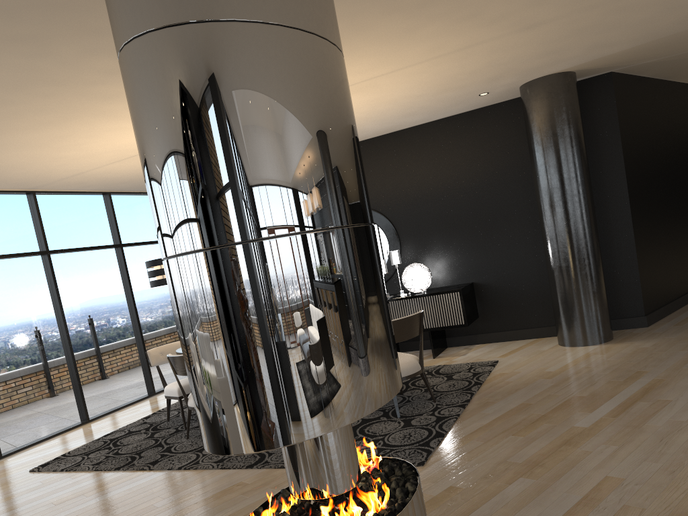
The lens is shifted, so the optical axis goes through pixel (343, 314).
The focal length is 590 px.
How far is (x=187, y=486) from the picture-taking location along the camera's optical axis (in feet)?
13.7

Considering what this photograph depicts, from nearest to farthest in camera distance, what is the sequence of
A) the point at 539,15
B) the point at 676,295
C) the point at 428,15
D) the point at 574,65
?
1. the point at 428,15
2. the point at 539,15
3. the point at 574,65
4. the point at 676,295

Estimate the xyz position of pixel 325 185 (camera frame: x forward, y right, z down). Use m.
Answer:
(1.79, -0.06, -0.39)

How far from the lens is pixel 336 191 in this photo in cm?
183

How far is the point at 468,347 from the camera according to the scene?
717 cm

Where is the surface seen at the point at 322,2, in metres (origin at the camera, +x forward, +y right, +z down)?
(1.89, -0.07, -0.99)

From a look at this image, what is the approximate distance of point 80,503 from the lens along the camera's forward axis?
167 inches

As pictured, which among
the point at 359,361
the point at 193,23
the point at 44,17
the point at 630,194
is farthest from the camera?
the point at 630,194

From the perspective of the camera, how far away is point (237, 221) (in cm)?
163

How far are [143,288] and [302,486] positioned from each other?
6.66 m

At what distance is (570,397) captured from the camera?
14.9 feet

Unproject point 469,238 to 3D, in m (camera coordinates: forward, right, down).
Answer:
(7.09, 1.50, -0.92)

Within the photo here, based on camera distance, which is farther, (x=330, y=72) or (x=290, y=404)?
(x=330, y=72)

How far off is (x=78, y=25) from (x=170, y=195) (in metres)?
1.86

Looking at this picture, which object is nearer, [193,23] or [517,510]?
[193,23]

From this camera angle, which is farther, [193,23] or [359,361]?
[359,361]

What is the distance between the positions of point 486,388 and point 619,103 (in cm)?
347

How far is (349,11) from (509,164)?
12.7 ft

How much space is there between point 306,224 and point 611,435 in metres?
2.80

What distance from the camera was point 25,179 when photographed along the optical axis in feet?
19.8

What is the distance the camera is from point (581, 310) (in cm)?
606

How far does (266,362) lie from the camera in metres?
1.67

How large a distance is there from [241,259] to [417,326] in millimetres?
3407
